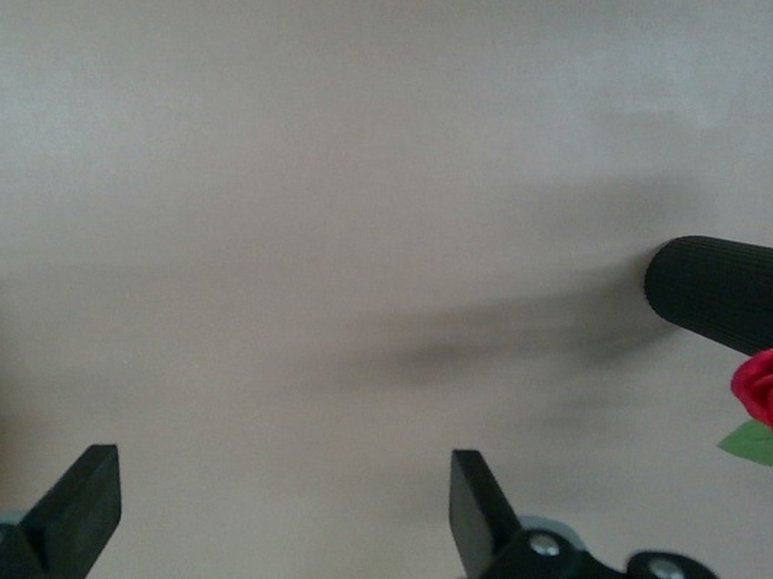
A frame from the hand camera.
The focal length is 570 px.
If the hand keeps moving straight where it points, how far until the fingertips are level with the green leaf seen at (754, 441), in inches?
9.7 in.
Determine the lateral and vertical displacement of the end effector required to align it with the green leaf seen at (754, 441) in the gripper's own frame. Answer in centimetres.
Right: 33.9 cm, then down: 11.2 cm.
